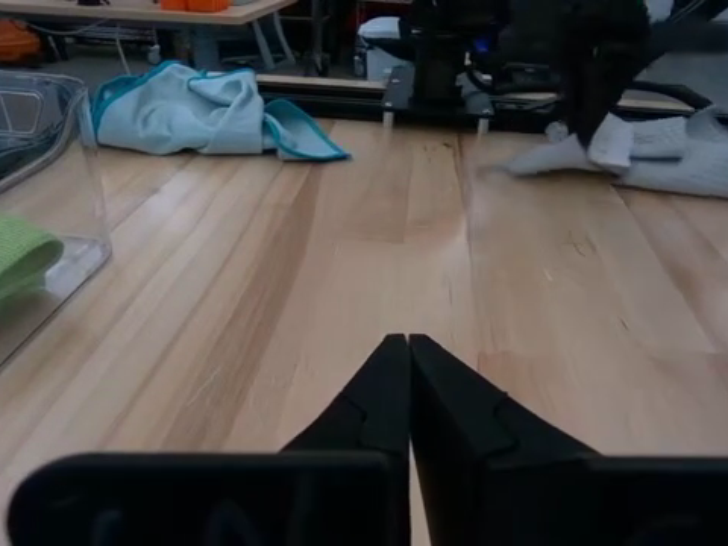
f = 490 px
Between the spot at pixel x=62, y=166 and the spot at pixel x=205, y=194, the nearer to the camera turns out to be the spot at pixel x=62, y=166.
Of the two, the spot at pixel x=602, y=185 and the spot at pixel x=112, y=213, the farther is the spot at pixel x=602, y=185.
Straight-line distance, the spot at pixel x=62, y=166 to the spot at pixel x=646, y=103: 62.6 cm.
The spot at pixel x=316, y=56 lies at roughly 343.7 cm from the camera.
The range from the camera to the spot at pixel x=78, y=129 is 29.6 cm.
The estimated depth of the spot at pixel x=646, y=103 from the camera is 59.8 cm.
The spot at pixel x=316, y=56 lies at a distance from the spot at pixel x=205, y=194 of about 335.9 cm.
